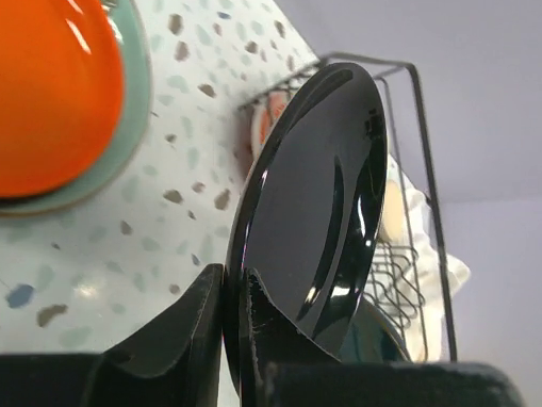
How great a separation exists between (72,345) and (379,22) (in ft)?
1.551

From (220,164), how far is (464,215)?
0.728 m

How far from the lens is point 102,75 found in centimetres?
25.3

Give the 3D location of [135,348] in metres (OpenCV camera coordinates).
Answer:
(-0.026, 0.027, 0.077)

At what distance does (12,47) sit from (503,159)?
0.749 m

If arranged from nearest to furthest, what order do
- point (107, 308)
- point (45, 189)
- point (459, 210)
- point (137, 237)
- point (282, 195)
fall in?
1. point (282, 195)
2. point (45, 189)
3. point (107, 308)
4. point (137, 237)
5. point (459, 210)

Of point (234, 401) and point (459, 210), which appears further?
point (459, 210)

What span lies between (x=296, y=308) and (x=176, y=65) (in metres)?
0.236

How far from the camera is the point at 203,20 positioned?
14.86 inches

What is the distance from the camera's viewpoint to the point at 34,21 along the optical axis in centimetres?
22.9

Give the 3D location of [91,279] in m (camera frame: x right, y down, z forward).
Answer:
(-0.119, 0.050, 0.268)

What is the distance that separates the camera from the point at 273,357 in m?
0.073

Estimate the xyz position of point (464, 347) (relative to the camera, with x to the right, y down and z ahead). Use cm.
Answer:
(38.2, 28.5, 82.5)

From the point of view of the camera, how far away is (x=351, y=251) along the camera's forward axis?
0.778 ft

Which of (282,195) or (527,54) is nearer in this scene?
(282,195)

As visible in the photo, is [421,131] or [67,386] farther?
[421,131]

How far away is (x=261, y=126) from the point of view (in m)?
0.375

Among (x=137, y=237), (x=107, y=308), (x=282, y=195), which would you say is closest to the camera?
(x=282, y=195)

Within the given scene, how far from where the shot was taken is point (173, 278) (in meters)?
0.324

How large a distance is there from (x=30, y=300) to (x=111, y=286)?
54 millimetres

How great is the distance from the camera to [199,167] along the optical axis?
359 mm

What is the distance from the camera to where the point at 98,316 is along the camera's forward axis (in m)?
0.270

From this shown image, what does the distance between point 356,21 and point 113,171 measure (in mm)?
379
